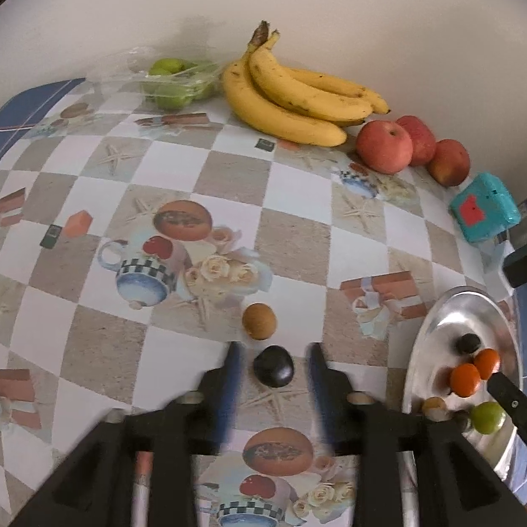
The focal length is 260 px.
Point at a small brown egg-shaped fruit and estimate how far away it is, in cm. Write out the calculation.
Pixel: (259, 320)
Opposite edges: (250, 305), (269, 337)
Span in the image = √((269 - 250)² + (337 - 305)²) = 37 px
Actual span ≈ 2.5 cm
Distance = focal length · actual span / span in the image = 260 · 2.5 / 37 = 17.6 cm
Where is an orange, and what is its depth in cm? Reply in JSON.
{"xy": [465, 379], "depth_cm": 18.7}
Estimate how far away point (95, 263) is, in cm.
17.8
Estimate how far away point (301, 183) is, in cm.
24.9
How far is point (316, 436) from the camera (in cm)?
16.9
